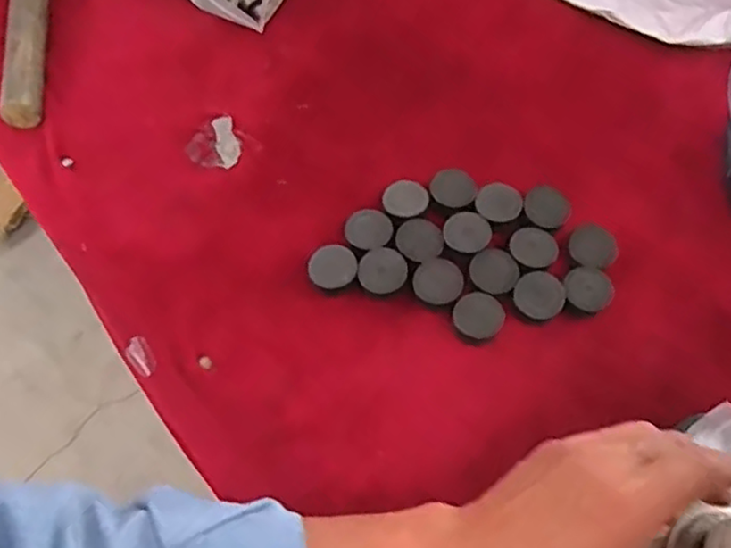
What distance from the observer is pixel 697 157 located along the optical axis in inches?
19.79

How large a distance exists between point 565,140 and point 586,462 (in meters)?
0.29

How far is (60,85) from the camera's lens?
543 mm

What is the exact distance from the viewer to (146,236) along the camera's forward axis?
1.609ft

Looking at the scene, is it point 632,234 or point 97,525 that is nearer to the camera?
point 97,525

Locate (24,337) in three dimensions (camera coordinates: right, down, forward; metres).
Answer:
(-0.640, 0.120, 1.288)

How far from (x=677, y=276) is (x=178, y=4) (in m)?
0.45

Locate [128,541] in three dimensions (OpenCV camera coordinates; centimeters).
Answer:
(-11.1, 12.5, 32.0)

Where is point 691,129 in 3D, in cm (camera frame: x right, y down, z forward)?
(25.1, -11.1, 51.3)

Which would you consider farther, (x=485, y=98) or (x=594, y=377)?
(x=485, y=98)

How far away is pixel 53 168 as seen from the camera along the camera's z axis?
1.689ft

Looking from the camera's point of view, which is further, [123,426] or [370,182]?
[123,426]

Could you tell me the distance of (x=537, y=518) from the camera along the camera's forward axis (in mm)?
310

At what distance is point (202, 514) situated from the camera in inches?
13.15

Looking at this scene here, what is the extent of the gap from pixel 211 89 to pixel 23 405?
83.2 centimetres

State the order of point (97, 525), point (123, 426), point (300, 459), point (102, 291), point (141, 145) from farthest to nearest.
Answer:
1. point (123, 426)
2. point (141, 145)
3. point (102, 291)
4. point (300, 459)
5. point (97, 525)

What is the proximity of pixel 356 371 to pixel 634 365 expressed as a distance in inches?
7.21

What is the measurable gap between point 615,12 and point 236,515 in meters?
0.49

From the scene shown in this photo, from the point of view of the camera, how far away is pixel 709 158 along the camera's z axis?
1.641 ft

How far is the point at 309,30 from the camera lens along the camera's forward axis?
57.0 centimetres

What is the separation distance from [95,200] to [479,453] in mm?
330

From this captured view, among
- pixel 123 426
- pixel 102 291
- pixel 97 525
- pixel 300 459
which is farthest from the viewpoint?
pixel 123 426

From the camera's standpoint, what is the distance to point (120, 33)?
1.869ft
